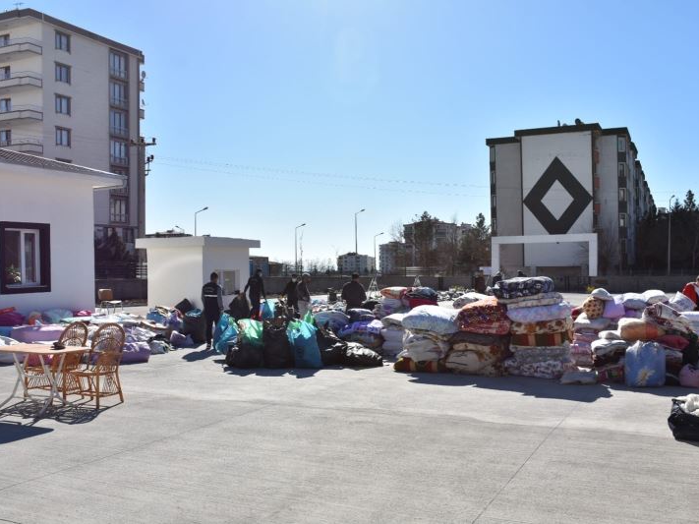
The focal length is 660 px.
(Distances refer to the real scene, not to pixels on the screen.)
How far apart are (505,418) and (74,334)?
5438 millimetres

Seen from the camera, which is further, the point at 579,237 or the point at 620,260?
the point at 620,260

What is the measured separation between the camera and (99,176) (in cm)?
1620

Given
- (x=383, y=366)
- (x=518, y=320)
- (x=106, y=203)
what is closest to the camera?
(x=518, y=320)

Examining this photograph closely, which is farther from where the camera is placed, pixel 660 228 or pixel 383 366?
pixel 660 228

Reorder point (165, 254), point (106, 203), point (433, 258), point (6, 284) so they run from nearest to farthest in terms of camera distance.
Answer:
1. point (6, 284)
2. point (165, 254)
3. point (106, 203)
4. point (433, 258)

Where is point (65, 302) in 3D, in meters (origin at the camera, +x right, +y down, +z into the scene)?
(-6.67, 0.95, 15.55)

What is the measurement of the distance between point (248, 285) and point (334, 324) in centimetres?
397

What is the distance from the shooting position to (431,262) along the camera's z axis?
73128mm

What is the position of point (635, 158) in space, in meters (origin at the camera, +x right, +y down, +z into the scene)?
(31.23, -11.26, 71.44)

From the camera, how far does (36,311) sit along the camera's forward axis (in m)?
14.6

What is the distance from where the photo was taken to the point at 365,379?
986cm

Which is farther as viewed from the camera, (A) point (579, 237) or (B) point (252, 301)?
(A) point (579, 237)

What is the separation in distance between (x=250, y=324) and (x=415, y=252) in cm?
6495

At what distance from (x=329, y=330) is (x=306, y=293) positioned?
257 inches

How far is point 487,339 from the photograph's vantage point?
998cm

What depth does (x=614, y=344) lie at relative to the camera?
9.42 metres

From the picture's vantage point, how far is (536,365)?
381 inches

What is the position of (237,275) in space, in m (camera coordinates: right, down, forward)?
(-3.41, 0.42, 20.13)

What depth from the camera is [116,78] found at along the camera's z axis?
59463mm

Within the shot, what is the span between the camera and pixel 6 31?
53.7m

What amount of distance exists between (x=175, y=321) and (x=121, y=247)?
37.3m

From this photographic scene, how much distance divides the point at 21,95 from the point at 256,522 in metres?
57.5
